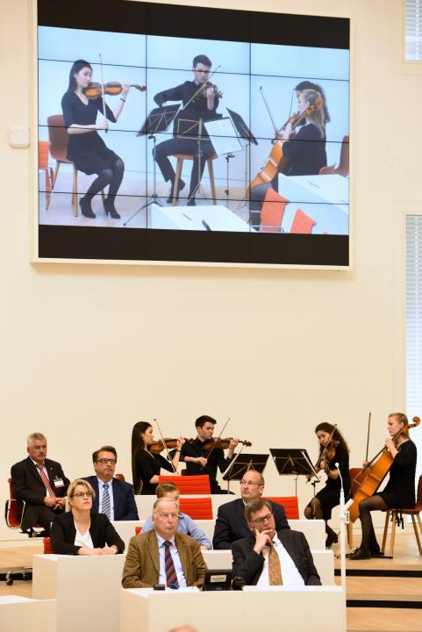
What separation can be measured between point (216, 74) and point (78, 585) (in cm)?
1113

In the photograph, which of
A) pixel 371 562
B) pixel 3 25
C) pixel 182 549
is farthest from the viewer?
pixel 3 25

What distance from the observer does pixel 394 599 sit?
15.3 m

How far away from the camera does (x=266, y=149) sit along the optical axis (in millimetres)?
22964

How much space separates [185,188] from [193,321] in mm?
1447

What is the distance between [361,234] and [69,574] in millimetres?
11685

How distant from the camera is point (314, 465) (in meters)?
21.4

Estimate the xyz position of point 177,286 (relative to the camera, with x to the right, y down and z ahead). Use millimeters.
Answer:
(-360, -317, 22670)

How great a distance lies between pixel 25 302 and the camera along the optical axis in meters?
21.8

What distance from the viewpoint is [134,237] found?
2211cm

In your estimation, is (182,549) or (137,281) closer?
(182,549)

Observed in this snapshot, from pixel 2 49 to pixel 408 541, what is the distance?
6.57m

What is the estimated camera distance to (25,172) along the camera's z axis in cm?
2177

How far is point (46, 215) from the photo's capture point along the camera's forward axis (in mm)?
21617

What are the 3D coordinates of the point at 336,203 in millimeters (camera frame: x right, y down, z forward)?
(1389, -1248, 23243)

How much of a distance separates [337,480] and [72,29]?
577cm

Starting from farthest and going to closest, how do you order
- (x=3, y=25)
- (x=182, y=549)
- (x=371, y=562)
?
(x=3, y=25) > (x=371, y=562) > (x=182, y=549)

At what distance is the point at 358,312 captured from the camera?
23.5 meters

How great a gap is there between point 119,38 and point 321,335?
400 centimetres

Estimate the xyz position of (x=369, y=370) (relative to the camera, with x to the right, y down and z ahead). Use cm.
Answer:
(177, 61, 2344)

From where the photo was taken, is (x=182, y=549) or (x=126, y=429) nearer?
(x=182, y=549)

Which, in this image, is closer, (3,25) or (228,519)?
(228,519)

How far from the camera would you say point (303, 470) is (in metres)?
18.8
